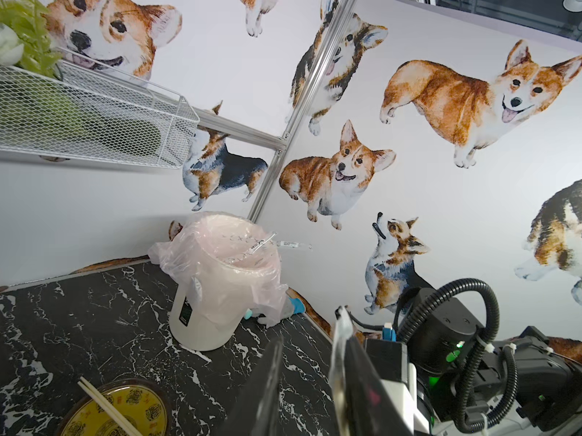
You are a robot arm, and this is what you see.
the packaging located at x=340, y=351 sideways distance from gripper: right by 0.008 m
